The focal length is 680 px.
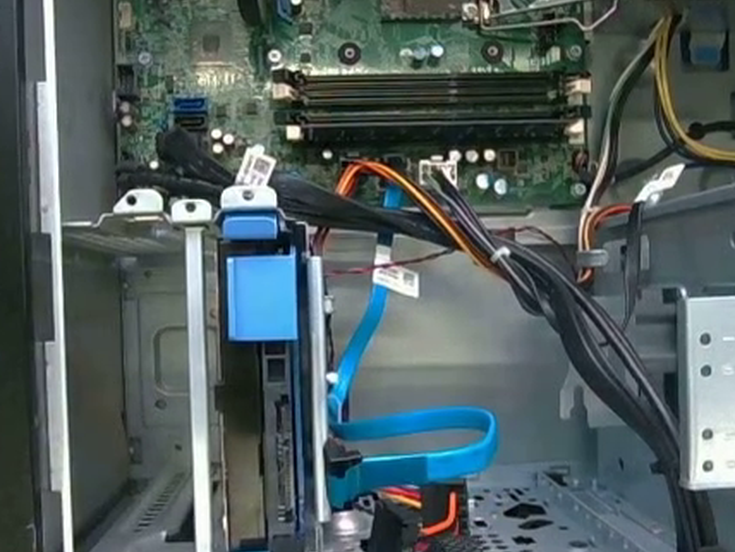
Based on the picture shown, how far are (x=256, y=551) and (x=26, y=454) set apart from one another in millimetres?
75

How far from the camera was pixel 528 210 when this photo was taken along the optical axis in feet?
1.229

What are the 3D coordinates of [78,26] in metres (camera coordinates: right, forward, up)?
(-0.121, 0.281, 0.104)

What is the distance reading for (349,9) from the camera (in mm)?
359

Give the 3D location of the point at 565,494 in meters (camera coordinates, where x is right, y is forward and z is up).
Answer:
(0.101, 0.350, -0.112)

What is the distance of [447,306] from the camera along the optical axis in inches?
14.91

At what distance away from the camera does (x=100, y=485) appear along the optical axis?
11.22 inches

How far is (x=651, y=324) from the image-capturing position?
0.378m

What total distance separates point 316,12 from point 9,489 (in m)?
0.272

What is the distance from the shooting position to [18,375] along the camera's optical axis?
0.615 feet

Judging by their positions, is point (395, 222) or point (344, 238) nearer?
point (395, 222)

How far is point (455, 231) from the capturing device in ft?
0.996

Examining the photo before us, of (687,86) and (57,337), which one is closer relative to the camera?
(57,337)

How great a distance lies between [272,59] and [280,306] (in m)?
0.186

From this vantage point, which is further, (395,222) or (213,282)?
(395,222)

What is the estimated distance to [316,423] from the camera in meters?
0.223

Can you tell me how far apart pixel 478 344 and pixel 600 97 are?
0.149 meters

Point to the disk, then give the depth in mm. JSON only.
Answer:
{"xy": [265, 401], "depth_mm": 215}
